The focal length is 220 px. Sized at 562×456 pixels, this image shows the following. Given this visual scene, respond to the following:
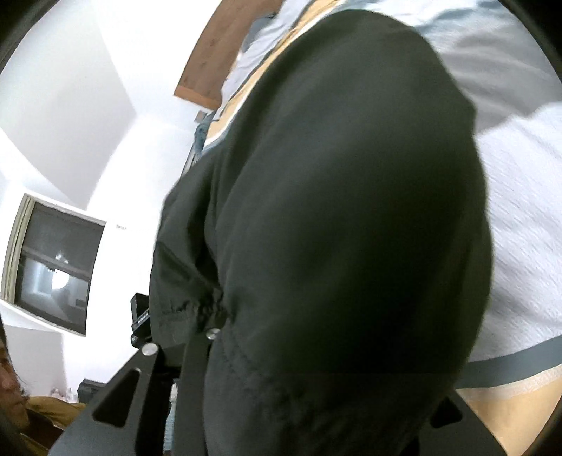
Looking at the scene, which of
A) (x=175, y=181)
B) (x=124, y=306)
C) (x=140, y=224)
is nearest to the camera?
(x=124, y=306)

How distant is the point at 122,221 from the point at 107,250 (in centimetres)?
25.4

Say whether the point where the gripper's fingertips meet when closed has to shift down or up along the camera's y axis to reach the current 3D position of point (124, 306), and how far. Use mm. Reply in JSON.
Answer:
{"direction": "down", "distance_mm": 477}

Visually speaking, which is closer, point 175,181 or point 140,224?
point 140,224

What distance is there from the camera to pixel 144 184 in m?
1.50

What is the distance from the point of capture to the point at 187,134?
70.96 inches

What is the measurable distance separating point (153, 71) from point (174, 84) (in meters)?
0.24

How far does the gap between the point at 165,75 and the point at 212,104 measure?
0.51m

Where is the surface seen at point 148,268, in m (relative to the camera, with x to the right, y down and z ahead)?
(-0.979, 0.244, 1.393)

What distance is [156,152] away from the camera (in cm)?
160.5

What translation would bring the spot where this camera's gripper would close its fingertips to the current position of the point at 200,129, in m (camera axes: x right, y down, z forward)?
(-0.628, -0.891, 1.379)

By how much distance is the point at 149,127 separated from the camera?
1.59m

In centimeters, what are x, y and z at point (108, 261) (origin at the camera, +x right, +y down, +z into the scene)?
(-125.9, 19.1, 122.4)

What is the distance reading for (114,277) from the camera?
1225 mm

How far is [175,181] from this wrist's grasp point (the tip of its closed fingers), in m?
1.84

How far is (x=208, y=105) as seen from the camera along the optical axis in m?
1.47

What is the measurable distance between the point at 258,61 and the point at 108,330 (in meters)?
1.99

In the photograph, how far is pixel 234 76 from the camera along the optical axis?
104.8 cm

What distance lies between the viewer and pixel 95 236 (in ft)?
3.92

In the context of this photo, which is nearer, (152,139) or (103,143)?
(103,143)

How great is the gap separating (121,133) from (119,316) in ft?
5.15

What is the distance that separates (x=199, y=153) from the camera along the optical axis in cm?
164.8

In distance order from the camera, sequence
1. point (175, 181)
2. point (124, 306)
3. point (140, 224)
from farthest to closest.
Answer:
point (175, 181), point (140, 224), point (124, 306)

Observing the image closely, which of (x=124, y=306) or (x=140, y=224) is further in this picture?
(x=140, y=224)

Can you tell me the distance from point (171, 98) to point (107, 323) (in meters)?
1.88

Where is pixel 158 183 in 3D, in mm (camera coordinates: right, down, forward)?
(-1007, -440, 1567)
